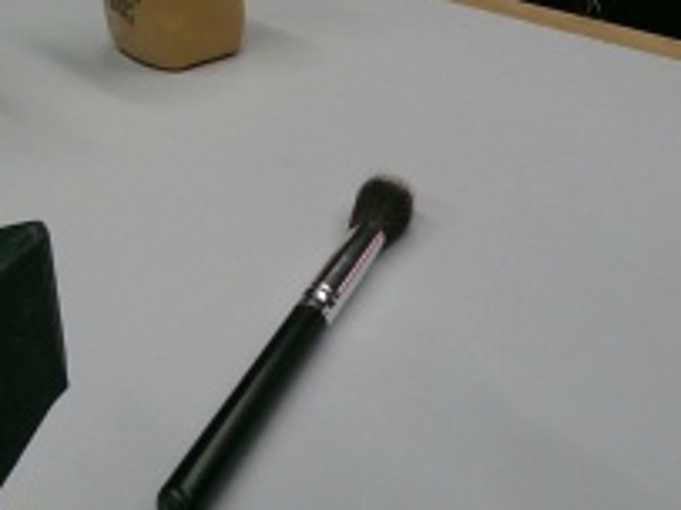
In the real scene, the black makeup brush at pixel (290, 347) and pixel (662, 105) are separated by 25.8 cm, point to point.
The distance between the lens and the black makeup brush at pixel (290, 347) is 20.5 cm.
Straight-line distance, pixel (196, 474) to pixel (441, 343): 8.4 cm.
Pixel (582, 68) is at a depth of 40.2 cm.
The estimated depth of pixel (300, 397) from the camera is 20.3 cm.
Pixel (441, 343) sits 22.1 cm from the camera.
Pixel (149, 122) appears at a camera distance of 34.6 cm.
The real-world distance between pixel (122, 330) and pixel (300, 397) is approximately 6.2 cm.
